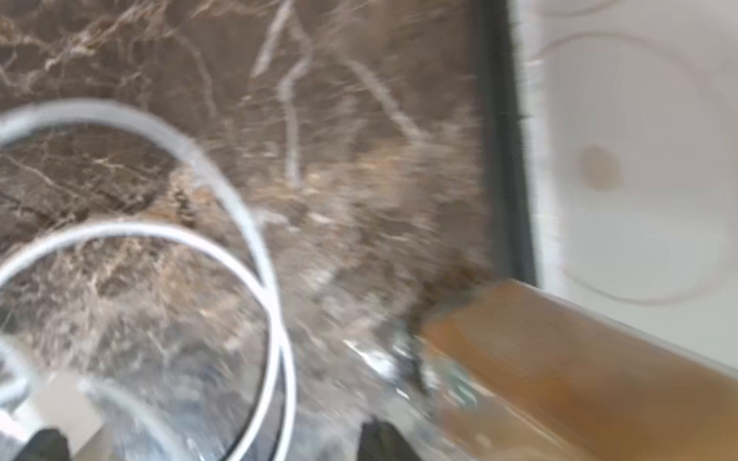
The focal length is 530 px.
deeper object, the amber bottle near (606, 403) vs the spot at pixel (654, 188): The spot at pixel (654, 188)
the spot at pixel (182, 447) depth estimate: 16.4 centimetres
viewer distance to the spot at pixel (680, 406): 14.1 centimetres
